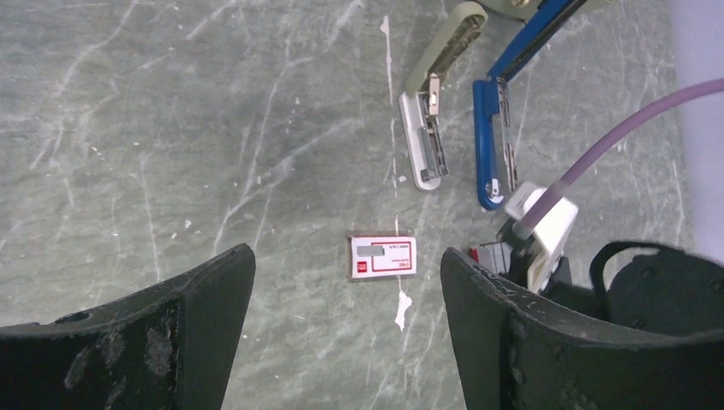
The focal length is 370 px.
Input: Distance the end effector must still advance to draw level with the red-and-white box at <383, 254>, in inches?
Output: 4.1 inches
Input: sideways offset the red-and-white box at <383, 254> vs gripper
(in inches)
Output: Right: 1.0 inches
